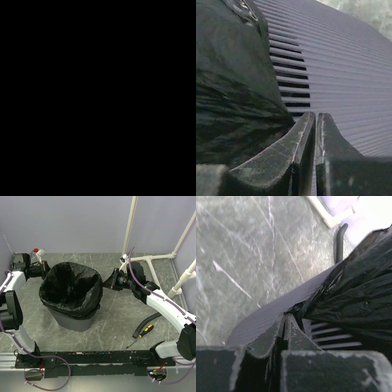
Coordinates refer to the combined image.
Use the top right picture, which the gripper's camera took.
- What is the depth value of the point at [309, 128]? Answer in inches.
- Roughly 4.7 inches.
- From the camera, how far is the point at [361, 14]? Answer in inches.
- The point at [361, 14] sits about 15.4 inches away.
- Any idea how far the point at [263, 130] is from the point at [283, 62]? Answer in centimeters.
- It comes to 4.6 centimeters.
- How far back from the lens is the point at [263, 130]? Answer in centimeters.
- 14.9 centimeters.
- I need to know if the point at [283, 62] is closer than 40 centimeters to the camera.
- yes
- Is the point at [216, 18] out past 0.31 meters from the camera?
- no
